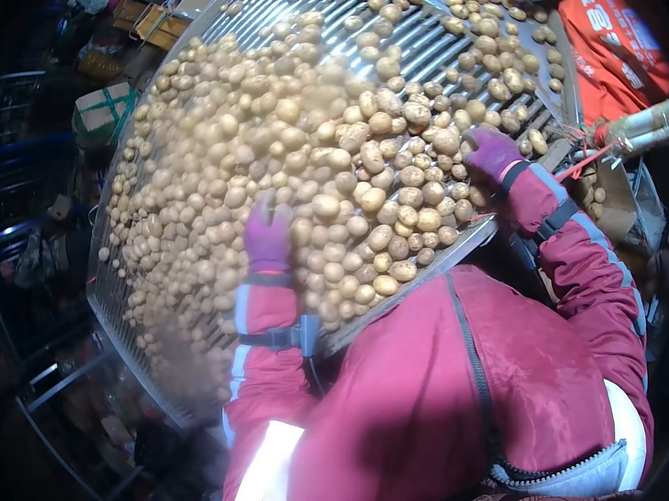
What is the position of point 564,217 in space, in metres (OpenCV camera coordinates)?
(0.311, -0.046, 0.240)

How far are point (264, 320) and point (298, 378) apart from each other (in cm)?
10.3

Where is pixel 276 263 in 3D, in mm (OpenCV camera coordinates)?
(-89, 20, 390)

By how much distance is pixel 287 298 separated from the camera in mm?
373

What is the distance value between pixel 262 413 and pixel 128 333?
1.181m

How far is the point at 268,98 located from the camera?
0.447m

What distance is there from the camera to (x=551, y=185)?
252mm

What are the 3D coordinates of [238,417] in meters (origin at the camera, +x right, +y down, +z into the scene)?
(-0.122, 0.215, 0.263)

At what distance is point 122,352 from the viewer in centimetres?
96.0

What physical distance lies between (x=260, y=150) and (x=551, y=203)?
522 millimetres

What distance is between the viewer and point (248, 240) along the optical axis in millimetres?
397

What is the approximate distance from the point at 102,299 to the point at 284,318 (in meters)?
1.329

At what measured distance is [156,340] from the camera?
80.8cm

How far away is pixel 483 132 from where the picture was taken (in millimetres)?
361

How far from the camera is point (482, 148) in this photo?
13.93 inches

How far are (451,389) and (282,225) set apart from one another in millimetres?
333

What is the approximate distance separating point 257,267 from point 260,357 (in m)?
0.139

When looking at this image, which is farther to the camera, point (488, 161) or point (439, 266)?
point (439, 266)

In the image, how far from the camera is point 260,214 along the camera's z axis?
0.403 meters
